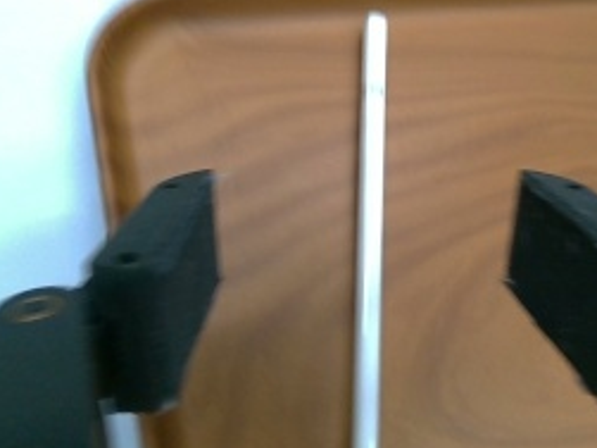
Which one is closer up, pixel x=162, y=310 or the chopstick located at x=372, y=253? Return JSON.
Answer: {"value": "pixel x=162, y=310"}
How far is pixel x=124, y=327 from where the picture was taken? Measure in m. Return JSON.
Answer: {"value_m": 0.072}
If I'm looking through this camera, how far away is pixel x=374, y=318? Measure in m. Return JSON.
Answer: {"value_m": 0.138}
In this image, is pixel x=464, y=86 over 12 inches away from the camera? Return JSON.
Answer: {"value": false}
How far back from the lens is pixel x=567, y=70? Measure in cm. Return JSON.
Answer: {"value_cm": 18.8}
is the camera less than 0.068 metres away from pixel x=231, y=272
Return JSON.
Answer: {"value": false}
